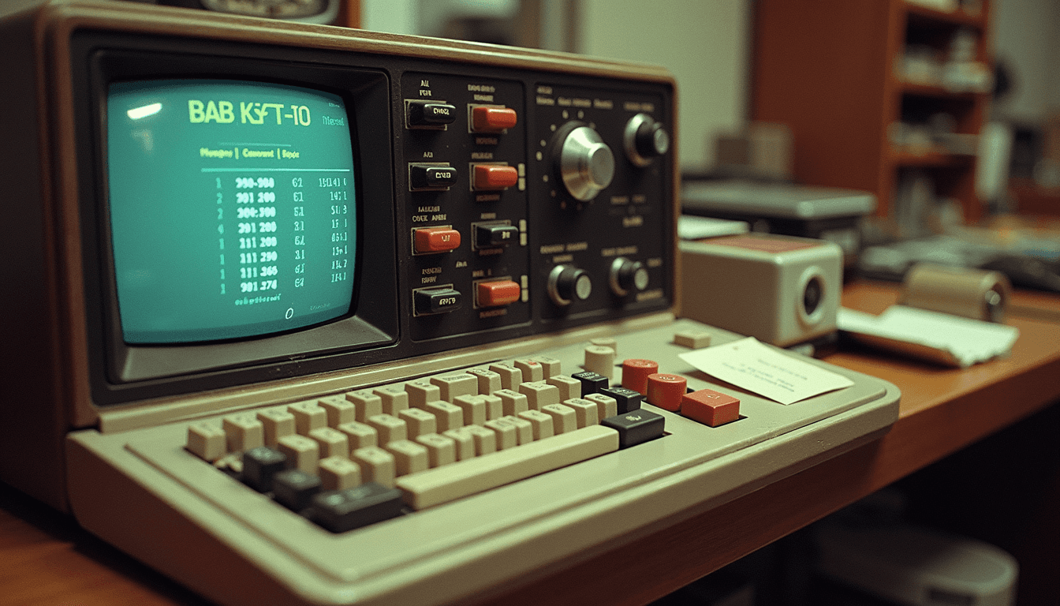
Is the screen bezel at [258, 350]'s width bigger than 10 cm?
yes
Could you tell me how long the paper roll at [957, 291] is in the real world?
Looks like 10.5 cm.
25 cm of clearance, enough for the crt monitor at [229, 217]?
yes
